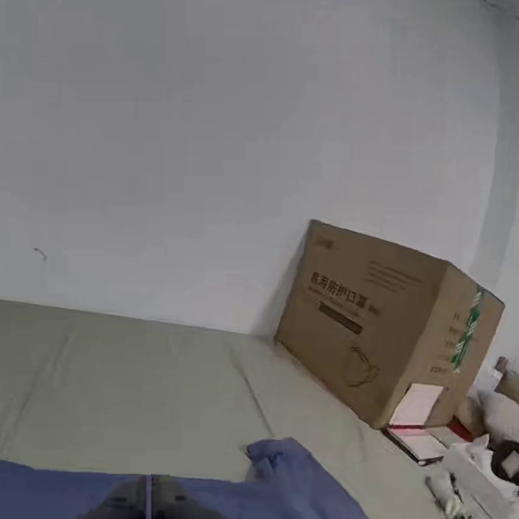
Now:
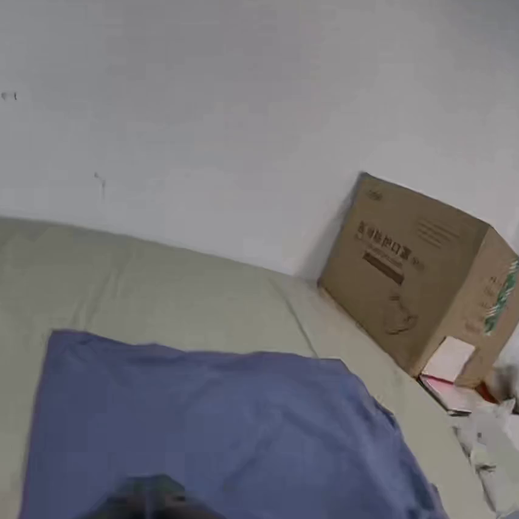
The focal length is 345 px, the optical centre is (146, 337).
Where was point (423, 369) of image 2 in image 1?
[389, 419]
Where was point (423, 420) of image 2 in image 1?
[392, 479]
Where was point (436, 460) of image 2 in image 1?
out of view
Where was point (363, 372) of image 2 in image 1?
[323, 437]
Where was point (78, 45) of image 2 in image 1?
[13, 112]
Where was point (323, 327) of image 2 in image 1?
[279, 391]
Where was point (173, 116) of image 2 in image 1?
[112, 182]
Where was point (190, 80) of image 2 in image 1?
[128, 142]
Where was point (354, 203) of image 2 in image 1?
[305, 253]
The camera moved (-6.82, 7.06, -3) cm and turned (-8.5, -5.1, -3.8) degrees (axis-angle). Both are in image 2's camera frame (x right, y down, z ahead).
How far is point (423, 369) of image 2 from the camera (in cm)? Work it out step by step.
Match in image 1: (389, 419)
Lens distortion: too large to triangulate
Depth by eye ≈ 80.3 cm
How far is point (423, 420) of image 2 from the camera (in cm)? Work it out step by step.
Match in image 1: (392, 479)
Lens distortion: too large to triangulate
Depth by eye ≈ 62.0 cm
